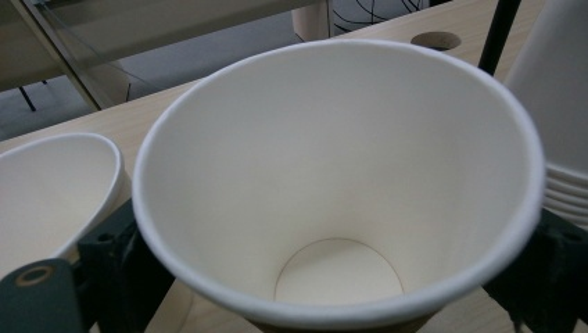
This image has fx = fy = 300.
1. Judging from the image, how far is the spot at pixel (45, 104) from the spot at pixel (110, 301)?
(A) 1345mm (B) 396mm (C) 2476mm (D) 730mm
(C) 2476mm
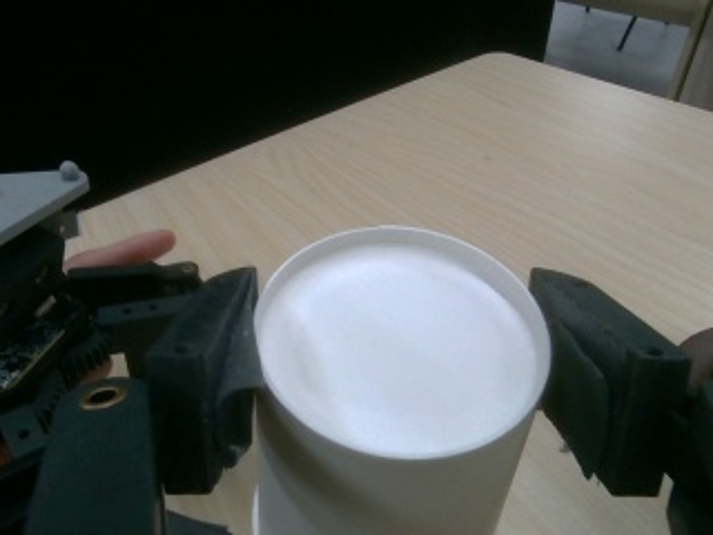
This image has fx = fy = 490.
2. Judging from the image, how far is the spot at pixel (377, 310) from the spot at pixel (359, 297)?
4mm.
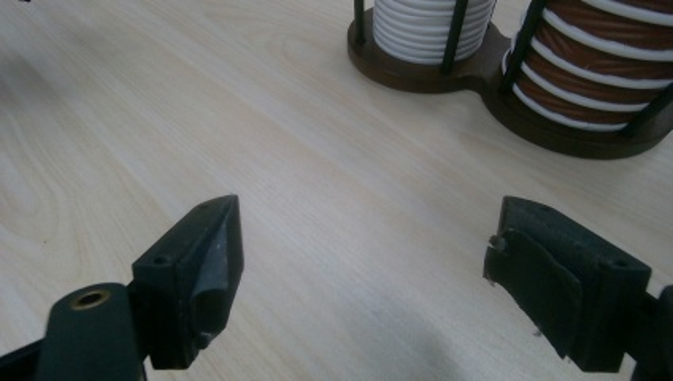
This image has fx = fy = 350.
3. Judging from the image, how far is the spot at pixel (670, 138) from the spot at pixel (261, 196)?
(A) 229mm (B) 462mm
(A) 229mm
